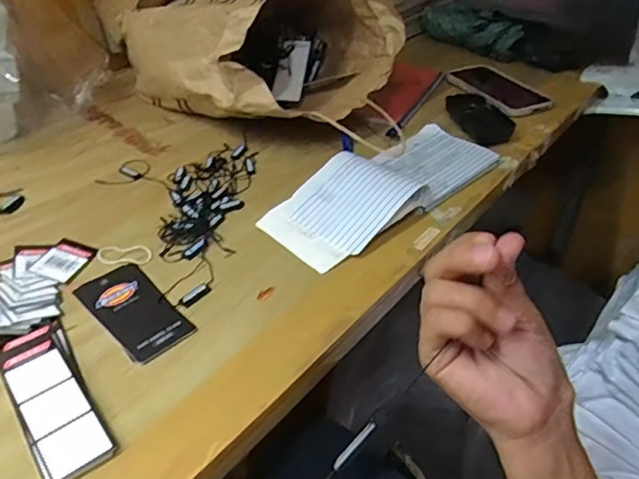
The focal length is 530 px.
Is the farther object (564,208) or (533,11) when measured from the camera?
(564,208)

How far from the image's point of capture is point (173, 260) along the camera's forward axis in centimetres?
48.1

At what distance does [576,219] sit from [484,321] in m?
1.014

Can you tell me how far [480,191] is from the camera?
0.588m

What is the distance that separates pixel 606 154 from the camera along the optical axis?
36.96 inches

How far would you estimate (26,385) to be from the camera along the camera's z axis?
36.3cm

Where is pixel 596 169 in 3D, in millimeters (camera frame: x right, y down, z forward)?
(521, -131, 985)

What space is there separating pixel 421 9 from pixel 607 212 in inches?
22.59

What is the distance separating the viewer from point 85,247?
0.494 meters

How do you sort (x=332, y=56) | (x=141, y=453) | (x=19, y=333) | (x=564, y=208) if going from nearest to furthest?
(x=141, y=453) → (x=19, y=333) → (x=332, y=56) → (x=564, y=208)

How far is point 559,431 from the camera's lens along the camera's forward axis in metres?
0.262

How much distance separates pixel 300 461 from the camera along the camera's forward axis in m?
0.586

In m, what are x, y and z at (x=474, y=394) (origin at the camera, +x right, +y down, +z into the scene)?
(0.075, 0.075, 0.257)

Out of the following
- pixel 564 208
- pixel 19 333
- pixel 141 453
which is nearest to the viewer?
pixel 141 453

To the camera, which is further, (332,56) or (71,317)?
(332,56)

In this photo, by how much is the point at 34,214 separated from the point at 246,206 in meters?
0.208

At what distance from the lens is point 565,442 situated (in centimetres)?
26.6

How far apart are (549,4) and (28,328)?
92.6cm

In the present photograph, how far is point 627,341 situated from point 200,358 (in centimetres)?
50.9

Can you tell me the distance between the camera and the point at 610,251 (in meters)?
1.200

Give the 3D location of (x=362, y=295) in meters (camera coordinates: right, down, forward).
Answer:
(0.036, 0.047, 0.443)

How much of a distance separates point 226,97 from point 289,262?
8.47 inches

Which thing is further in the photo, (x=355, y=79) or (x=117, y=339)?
(x=355, y=79)
